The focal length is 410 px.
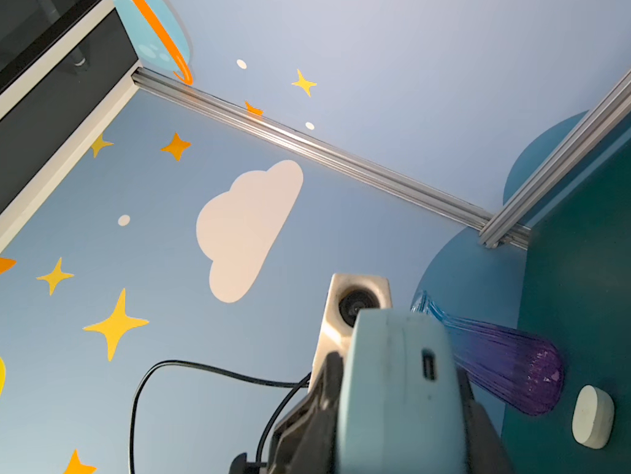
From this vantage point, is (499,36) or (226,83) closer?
(499,36)

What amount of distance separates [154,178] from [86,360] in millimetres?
335

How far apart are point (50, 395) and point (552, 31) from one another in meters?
0.93

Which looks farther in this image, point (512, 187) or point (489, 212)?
point (489, 212)

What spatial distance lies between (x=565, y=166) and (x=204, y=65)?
724mm

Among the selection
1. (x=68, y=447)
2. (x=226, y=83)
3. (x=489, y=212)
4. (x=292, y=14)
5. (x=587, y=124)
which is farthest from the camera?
(x=226, y=83)

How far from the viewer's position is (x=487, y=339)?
23.02 inches

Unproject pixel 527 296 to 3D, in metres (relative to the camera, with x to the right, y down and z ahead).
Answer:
(0.403, 0.104, 0.734)

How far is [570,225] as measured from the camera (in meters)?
0.65

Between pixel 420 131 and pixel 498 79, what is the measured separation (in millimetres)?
187

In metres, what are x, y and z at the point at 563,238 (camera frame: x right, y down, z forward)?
(0.436, 0.002, 0.662)

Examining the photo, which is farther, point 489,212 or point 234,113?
point 234,113

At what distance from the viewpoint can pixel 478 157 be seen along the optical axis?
0.74 metres

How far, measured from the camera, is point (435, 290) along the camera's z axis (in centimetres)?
83.1

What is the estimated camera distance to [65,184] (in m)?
0.91

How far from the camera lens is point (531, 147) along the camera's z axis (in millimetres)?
664

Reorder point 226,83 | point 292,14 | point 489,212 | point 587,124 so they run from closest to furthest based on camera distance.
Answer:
point 587,124 → point 292,14 → point 489,212 → point 226,83

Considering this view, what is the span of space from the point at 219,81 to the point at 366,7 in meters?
0.41

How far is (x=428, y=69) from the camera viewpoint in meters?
0.64

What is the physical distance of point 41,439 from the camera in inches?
29.58

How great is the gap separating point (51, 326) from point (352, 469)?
863 millimetres

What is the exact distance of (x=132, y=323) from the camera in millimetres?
811

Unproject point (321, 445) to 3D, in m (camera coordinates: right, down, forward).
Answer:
(0.002, 0.040, 0.091)
